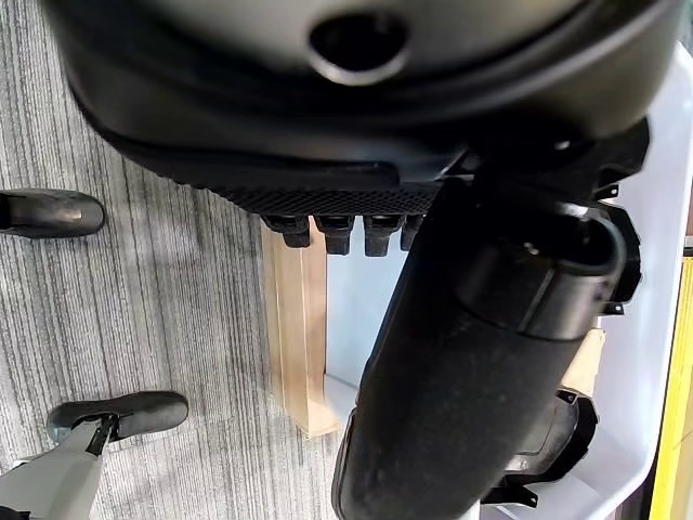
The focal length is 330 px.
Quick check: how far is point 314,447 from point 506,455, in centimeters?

Roughly 73 centimeters.

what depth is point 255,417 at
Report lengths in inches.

Roughly 25 inches.

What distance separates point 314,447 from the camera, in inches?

Roughly 28 inches.

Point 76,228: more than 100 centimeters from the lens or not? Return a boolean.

False

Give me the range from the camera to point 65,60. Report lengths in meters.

Roughly 0.05 meters.

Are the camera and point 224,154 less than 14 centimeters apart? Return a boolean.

True

